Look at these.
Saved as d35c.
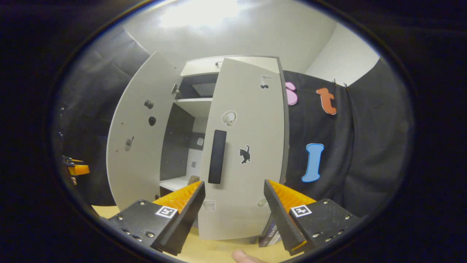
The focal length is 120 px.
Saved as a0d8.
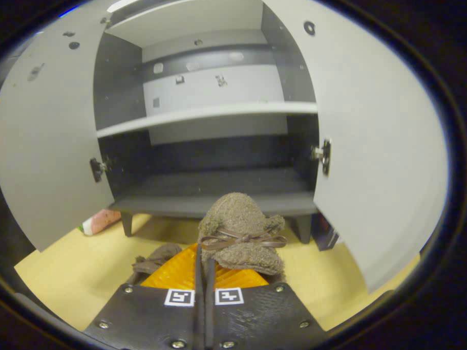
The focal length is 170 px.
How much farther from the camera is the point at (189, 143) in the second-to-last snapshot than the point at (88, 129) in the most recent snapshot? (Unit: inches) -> 18.4 inches
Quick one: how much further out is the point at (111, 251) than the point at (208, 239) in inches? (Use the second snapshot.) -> approx. 6.4 inches
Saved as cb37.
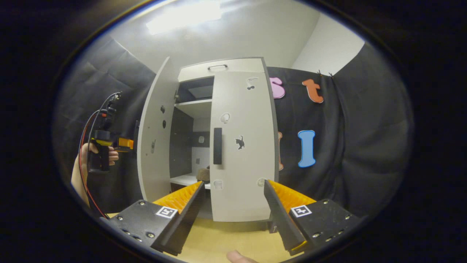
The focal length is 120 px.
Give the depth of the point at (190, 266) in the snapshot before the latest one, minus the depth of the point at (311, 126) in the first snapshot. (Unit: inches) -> -23.7 inches
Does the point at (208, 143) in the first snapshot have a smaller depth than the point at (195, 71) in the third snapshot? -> yes
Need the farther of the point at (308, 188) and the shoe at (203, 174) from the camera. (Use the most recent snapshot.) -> the point at (308, 188)
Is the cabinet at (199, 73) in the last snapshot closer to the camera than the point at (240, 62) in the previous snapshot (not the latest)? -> no
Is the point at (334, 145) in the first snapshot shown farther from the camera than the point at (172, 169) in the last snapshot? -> yes
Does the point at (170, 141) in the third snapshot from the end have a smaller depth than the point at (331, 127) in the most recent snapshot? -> yes
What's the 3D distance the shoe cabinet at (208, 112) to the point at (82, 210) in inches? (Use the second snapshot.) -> approx. 13.2 inches
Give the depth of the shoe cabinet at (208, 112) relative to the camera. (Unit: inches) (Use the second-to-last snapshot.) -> approx. 10.1 inches
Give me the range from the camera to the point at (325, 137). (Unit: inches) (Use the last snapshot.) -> approx. 29.3 inches
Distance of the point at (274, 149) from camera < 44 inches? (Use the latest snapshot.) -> yes
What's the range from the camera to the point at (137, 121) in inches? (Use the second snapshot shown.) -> approx. 10.4 inches
